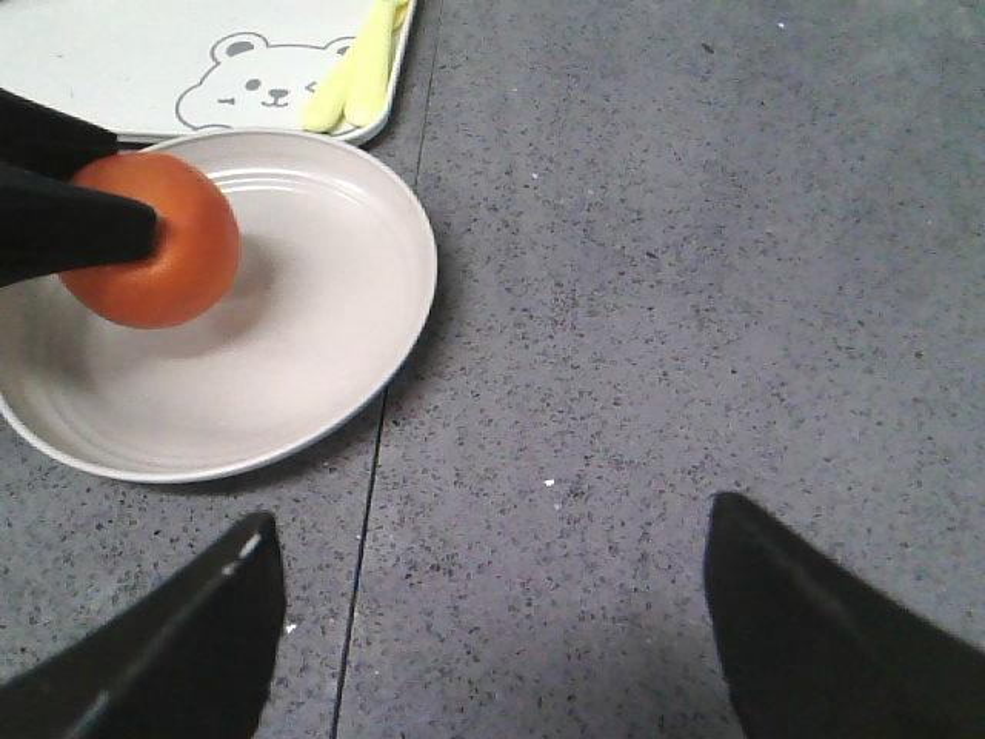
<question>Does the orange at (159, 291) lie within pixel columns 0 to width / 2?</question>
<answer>Yes</answer>
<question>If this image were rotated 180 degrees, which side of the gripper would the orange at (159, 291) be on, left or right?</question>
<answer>Right</answer>
